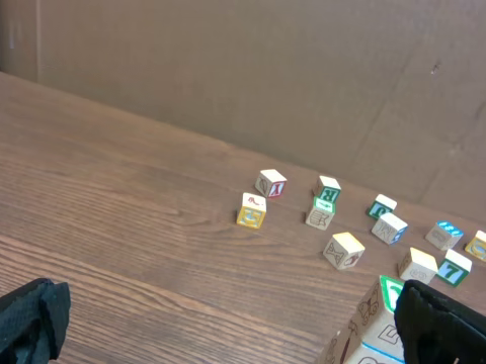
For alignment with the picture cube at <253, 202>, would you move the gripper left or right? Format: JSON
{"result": "right"}
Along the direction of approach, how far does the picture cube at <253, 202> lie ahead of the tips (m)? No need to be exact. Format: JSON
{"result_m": 0.28}
